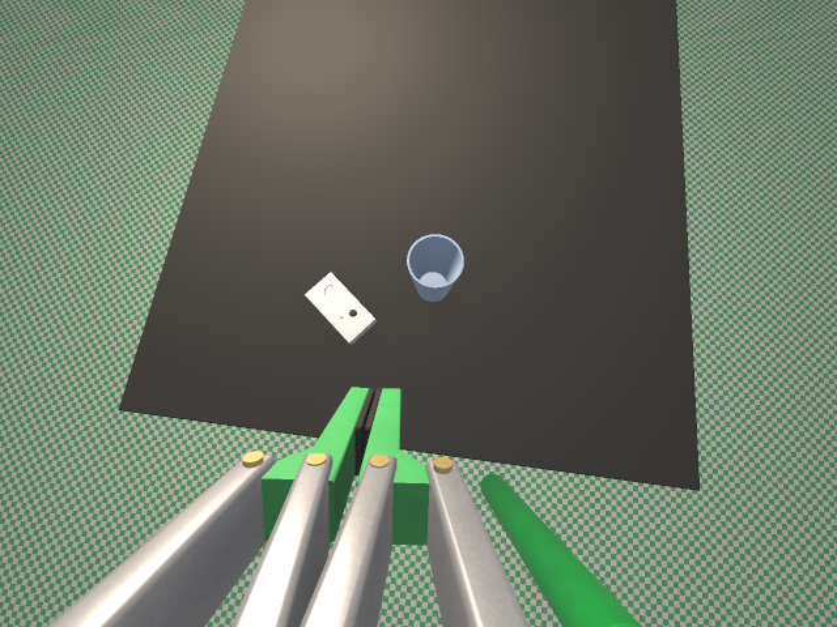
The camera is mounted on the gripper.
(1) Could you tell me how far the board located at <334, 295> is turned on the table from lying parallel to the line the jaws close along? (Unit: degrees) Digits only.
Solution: 44
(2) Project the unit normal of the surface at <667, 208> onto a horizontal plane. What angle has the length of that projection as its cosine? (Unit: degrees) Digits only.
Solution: 90
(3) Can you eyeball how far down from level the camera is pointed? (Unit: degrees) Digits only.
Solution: 77
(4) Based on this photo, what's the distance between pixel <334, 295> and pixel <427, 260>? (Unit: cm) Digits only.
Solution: 15.4
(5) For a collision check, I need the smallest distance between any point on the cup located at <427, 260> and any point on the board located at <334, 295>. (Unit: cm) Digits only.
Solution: 7.7
